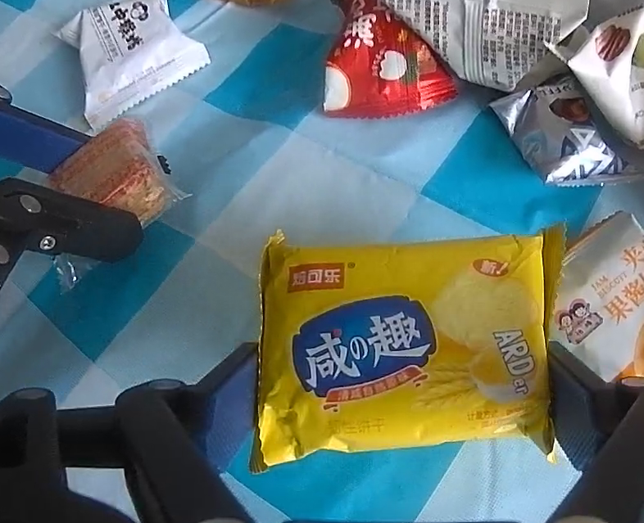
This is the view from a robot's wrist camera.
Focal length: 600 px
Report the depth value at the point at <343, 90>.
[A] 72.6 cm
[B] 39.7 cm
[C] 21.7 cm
[C] 21.7 cm

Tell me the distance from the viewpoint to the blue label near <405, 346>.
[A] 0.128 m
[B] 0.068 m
[A] 0.128 m

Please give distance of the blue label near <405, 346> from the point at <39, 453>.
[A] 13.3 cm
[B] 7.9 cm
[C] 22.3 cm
[B] 7.9 cm

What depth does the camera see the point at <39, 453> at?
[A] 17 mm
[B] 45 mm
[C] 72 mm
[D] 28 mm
[C] 72 mm

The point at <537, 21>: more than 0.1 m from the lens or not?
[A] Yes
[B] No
[A] Yes

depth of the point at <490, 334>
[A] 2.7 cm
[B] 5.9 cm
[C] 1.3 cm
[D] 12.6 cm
[D] 12.6 cm

